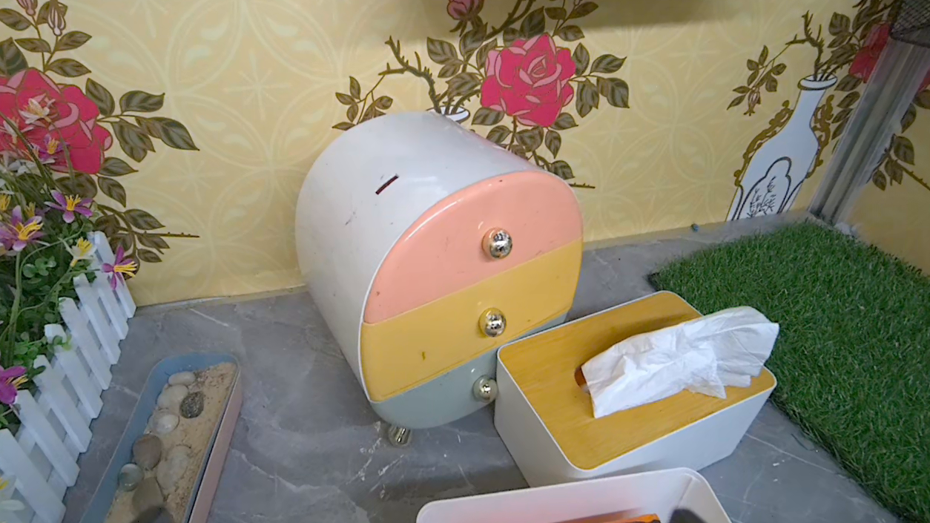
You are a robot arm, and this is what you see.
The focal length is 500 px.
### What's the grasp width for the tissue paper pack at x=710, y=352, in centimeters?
About 5.5 cm.

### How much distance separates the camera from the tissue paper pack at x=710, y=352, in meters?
About 0.377 m.

